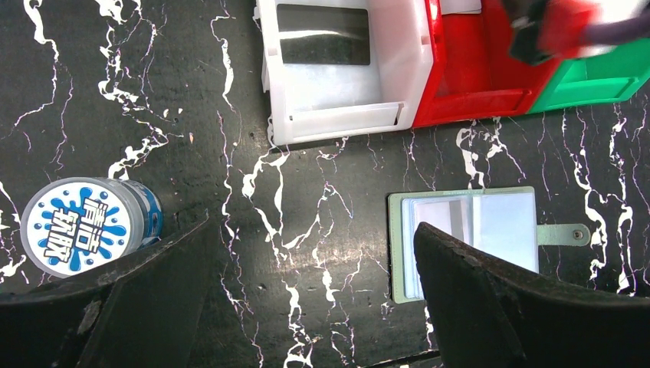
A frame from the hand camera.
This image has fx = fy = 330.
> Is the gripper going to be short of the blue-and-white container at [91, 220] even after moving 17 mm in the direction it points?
Yes
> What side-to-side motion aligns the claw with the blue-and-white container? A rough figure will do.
140 mm left
